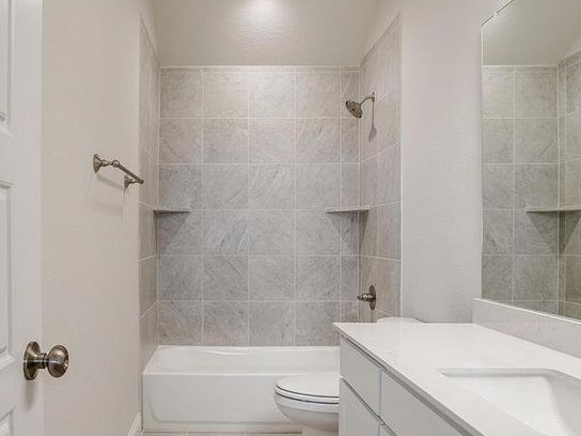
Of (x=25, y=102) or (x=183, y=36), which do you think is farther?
(x=183, y=36)

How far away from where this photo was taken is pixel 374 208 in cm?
311

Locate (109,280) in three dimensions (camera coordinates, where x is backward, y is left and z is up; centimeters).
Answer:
(-188, 75, -26)

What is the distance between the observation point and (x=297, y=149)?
3448mm

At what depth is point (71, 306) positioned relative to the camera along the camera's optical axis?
1.38 meters

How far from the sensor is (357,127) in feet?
11.5

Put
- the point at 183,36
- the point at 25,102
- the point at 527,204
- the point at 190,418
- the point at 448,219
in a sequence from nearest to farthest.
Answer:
the point at 25,102, the point at 527,204, the point at 448,219, the point at 190,418, the point at 183,36

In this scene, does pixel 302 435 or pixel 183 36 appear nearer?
pixel 302 435

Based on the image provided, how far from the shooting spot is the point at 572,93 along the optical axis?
1.51 m

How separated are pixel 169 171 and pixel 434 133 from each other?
182cm

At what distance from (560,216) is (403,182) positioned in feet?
3.62

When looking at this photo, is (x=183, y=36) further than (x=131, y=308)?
Yes

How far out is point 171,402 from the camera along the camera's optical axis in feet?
8.73

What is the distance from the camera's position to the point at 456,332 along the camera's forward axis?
1746 mm

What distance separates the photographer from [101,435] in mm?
1735

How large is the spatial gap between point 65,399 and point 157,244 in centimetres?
200

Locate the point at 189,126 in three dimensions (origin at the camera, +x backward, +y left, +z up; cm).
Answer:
(-334, 73, 64)

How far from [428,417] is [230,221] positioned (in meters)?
2.44

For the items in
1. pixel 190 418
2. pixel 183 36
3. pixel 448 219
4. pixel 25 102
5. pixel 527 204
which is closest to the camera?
pixel 25 102

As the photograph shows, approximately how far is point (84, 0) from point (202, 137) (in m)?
1.80

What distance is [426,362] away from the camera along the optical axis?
1.29 metres

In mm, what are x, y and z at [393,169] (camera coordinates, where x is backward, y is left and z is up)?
(-2743, -559, 264)

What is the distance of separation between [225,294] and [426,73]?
1902 millimetres
